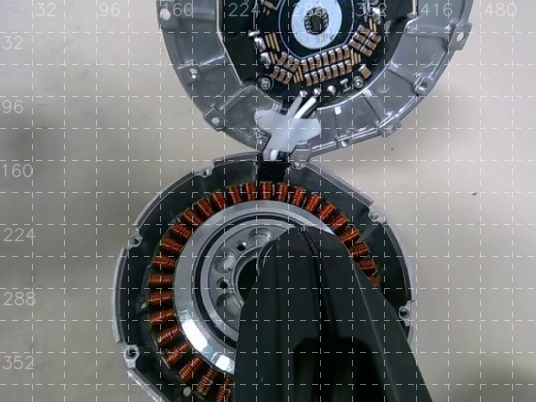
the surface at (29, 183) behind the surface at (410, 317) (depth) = 4.0 centimetres
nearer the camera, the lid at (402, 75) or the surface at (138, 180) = the lid at (402, 75)
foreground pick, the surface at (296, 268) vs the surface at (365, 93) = the surface at (296, 268)
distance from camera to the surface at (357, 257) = 11.3 centimetres
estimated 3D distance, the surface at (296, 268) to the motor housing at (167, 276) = 5.1 centimetres
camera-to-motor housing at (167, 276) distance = 10.5 centimetres
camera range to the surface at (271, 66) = 10.6 centimetres
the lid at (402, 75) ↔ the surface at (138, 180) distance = 11.1 centimetres
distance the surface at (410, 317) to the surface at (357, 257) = 2.4 centimetres
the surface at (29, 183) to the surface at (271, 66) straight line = 11.3 centimetres
